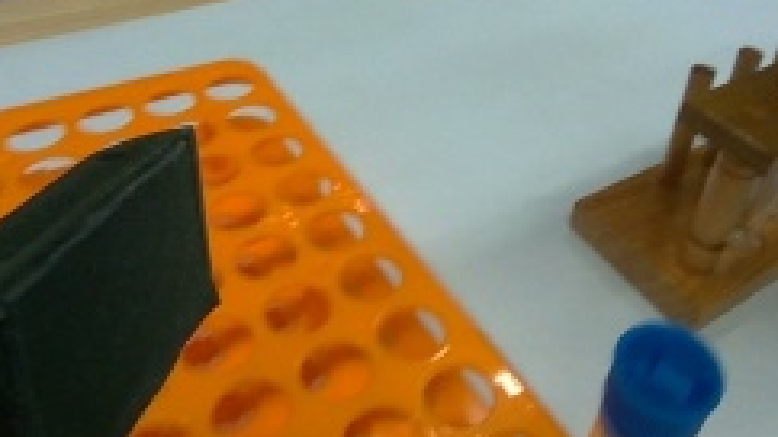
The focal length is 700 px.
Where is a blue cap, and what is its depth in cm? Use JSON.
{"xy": [667, 380], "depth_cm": 10.2}
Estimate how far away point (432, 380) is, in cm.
17.7
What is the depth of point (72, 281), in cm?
6.2
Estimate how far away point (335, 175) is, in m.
0.236
